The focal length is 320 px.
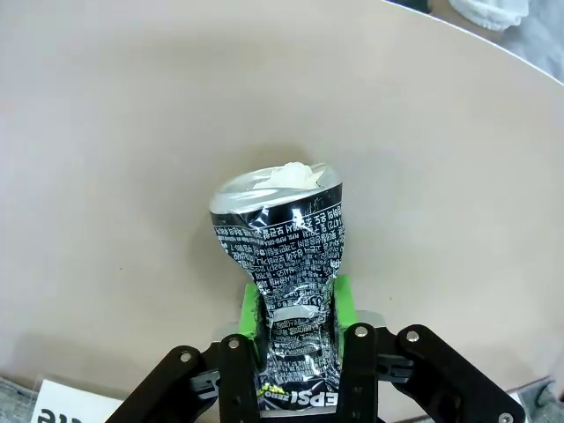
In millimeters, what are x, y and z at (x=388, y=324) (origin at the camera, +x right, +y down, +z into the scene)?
(70, 71, 195)

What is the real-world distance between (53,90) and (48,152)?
0.034 meters

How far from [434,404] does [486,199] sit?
0.144 metres

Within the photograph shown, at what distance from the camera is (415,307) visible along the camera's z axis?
7.61 inches

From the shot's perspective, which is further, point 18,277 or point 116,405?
point 116,405

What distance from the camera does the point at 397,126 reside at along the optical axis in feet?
0.515

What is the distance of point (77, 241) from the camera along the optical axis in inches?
6.10

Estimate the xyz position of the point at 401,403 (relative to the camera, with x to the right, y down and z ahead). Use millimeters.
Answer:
(101, 157, 224)

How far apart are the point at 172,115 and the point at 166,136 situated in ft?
0.035

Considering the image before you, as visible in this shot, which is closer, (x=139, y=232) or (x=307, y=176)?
(x=307, y=176)

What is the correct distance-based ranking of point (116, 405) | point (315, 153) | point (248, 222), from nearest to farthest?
point (248, 222) → point (315, 153) → point (116, 405)

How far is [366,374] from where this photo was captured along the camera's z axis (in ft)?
0.275

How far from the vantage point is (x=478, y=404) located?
6.4 cm

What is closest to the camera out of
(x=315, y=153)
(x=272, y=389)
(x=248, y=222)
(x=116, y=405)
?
(x=248, y=222)

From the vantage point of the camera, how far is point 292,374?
136 millimetres

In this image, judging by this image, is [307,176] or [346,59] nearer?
[307,176]

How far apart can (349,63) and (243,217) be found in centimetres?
9.6

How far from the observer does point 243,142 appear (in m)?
0.151

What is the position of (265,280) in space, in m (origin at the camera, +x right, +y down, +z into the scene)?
(-0.006, 0.025, 0.123)

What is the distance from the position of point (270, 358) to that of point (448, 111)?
160 millimetres

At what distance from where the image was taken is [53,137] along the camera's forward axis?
0.137m

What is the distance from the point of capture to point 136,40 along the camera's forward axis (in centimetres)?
13.0

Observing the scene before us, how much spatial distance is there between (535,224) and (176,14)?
273 millimetres
